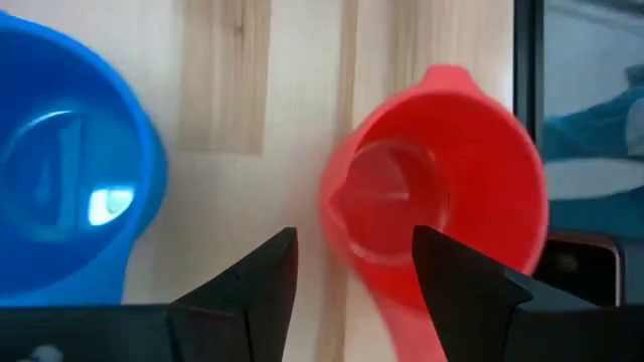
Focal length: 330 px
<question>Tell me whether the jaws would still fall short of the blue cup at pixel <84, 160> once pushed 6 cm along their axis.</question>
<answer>Nope</answer>
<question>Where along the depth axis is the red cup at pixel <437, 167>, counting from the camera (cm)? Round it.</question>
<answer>16 cm</answer>
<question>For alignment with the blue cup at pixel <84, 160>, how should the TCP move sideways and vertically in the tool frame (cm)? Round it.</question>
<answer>Left 11 cm, up 2 cm</answer>
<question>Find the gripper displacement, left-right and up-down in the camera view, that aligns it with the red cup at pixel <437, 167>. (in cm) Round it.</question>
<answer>Right 5 cm, up 1 cm</answer>
